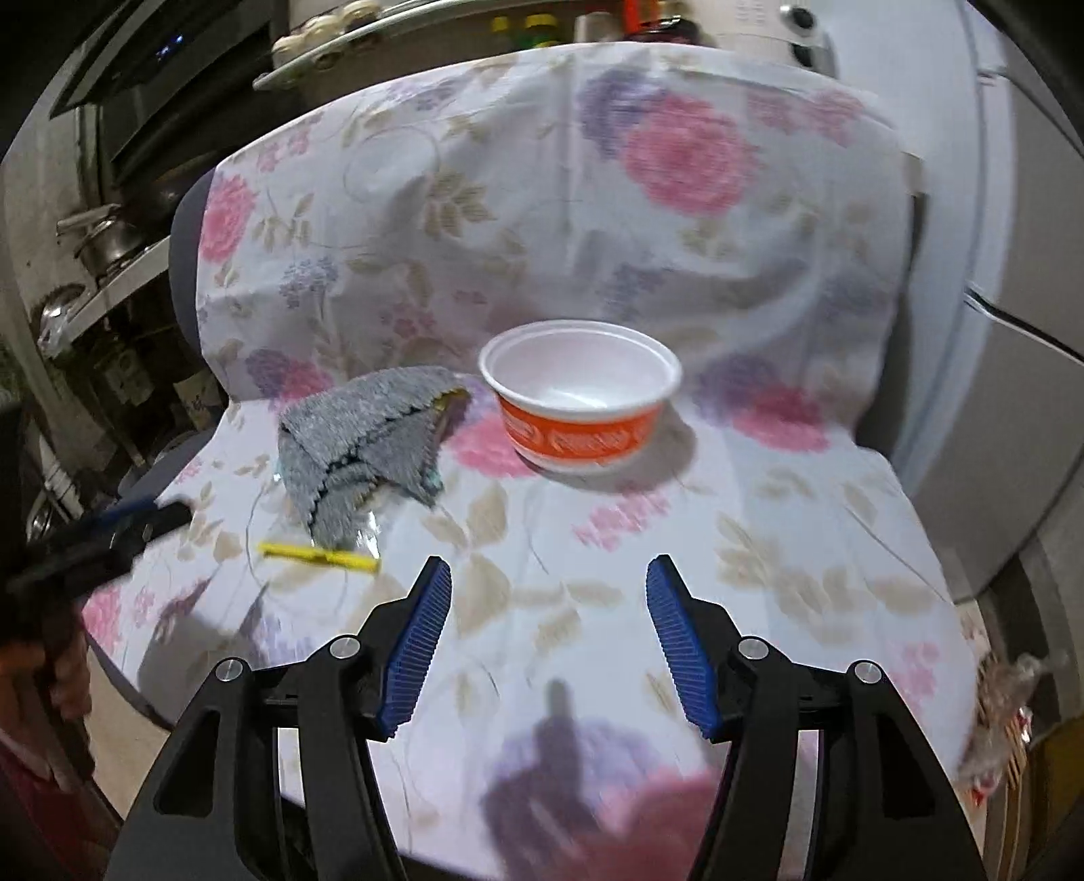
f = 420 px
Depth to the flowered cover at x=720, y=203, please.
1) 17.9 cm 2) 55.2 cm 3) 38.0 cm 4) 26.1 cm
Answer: 4)
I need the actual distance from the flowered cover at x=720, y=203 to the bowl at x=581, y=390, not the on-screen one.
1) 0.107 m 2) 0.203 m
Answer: 2)
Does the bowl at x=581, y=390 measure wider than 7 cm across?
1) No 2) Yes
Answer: 2)
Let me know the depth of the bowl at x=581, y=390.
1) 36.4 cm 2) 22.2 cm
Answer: 1)
